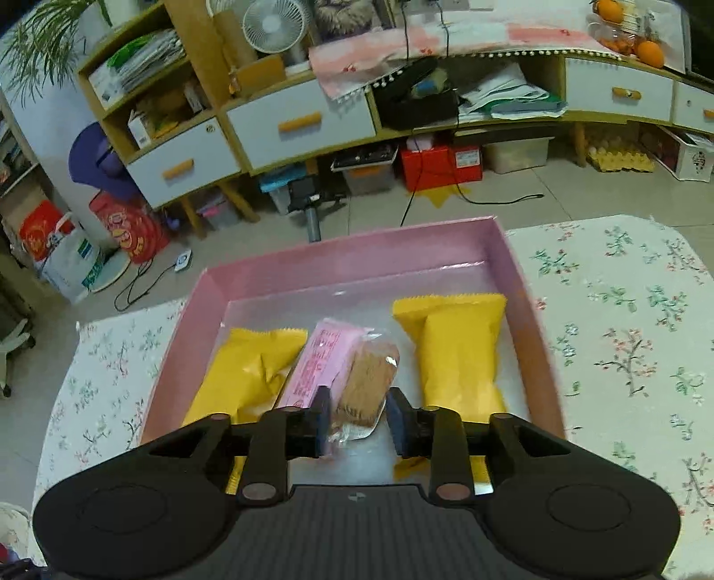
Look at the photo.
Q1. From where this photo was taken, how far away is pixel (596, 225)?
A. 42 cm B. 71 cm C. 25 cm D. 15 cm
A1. C.

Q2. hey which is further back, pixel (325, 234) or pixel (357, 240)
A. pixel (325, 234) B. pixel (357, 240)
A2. A.

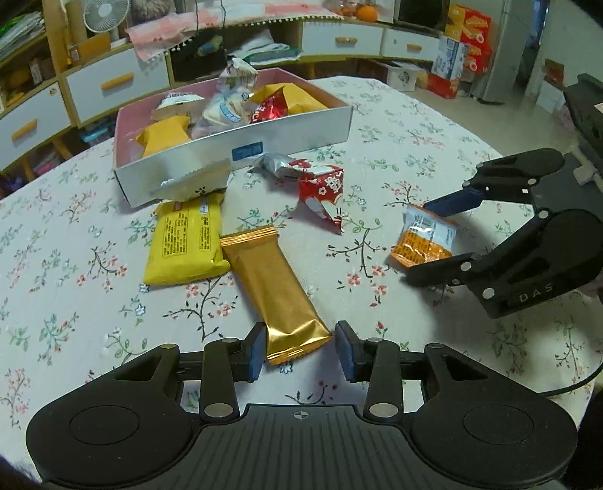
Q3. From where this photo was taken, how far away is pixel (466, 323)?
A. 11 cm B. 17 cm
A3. B.

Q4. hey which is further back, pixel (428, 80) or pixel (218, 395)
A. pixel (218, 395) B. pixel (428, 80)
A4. B.

